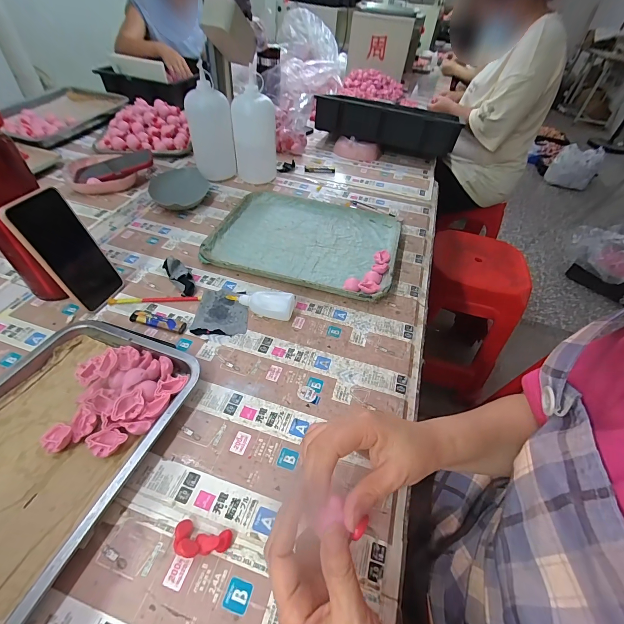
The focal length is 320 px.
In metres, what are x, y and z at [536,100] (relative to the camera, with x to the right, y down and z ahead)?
(0.706, -0.667, 0.999)

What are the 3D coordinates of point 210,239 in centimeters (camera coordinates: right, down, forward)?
(-18.7, -13.3, 58.6)

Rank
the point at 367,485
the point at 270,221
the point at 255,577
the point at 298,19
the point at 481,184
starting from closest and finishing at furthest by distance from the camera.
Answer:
the point at 367,485 < the point at 255,577 < the point at 270,221 < the point at 481,184 < the point at 298,19

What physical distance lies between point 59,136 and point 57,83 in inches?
55.35

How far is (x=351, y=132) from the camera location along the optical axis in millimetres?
948

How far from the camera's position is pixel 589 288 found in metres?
1.652

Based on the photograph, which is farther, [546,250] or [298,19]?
[546,250]

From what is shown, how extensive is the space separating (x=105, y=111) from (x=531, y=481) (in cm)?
130.1

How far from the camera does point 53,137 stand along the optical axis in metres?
0.827

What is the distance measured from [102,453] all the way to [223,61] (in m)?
0.956

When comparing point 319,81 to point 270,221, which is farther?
point 319,81

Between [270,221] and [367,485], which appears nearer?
[367,485]

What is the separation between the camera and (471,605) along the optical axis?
0.292 meters

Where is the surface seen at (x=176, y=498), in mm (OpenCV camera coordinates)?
(-133, 183, 311)

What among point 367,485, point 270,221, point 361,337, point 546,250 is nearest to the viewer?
point 367,485

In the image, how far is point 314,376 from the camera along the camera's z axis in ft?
1.368

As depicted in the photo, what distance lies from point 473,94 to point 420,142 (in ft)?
1.740

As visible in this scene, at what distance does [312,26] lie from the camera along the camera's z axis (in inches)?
55.57

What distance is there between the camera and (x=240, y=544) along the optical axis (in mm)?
288

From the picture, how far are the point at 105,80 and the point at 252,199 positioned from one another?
2.965 feet

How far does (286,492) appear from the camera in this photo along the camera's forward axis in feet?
1.051

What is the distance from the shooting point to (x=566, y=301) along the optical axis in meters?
1.592
